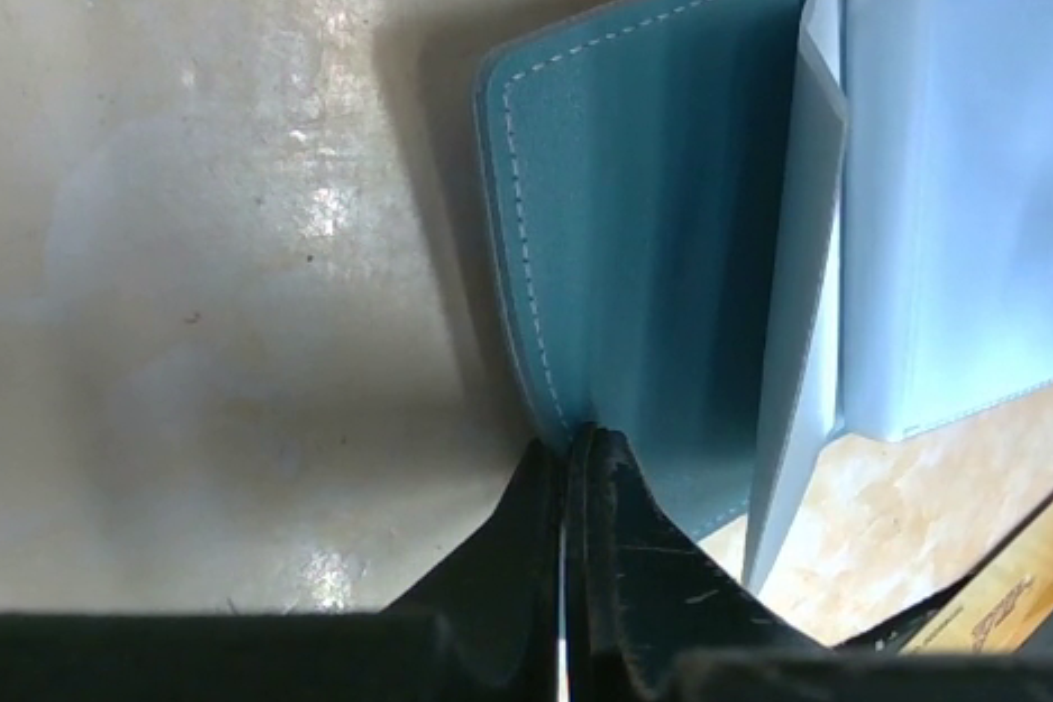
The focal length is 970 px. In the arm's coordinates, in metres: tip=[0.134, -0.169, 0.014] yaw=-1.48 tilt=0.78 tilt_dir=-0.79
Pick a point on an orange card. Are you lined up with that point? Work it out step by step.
Orange card: pixel (1000, 588)
Going straight down, the gripper lands at: (556, 438)
Offset right in the image ~ 0.163 m
Offset up in the image ~ -0.107 m
Image right, in the arm's axes = (cos(yaw), sin(yaw)) = (cos(-1.48), sin(-1.48)) = (0.091, -0.996)
Image up, in the arm's axes = (-sin(yaw), cos(yaw)) = (0.996, 0.091)
Move = offset right * image right + offset up * image up = 0.163 * (0.091, -0.996) + (-0.107) * (0.996, 0.091) = (-0.092, -0.172) m
New position = tip + move = (0.134, -0.169) + (-0.092, -0.172) = (0.042, -0.341) m
Distance to move = sqrt((-0.092)**2 + (-0.172)**2) = 0.195 m
Lined up (within 0.02 m)? 0.195 >= 0.02, so no
